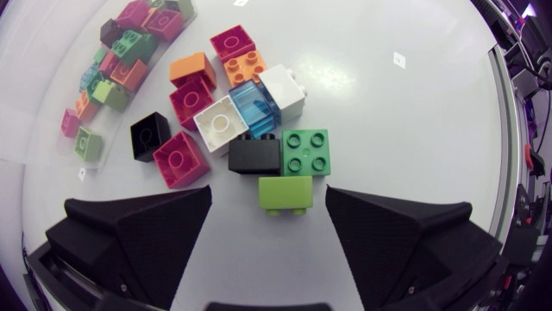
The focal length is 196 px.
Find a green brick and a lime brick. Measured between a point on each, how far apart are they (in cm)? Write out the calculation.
Green brick: at (303, 151), depth ~ 12.7 cm
Lime brick: at (286, 194), depth ~ 11.1 cm
Difference across the image ~ 2.7 cm
Depth difference = 12.7 - 11.1 = 1.6 cm
Distance = sqrt(difference across the image**2 + depth difference**2) = sqrt(2.7**2 + 1.6**2) = 3.1 cm
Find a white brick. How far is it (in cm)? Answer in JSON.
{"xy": [221, 124], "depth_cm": 13.6}
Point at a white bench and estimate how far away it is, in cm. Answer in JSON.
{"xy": [414, 112], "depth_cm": 14.6}
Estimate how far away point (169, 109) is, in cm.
16.7
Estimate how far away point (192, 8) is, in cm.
18.2
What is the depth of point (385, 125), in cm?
14.6
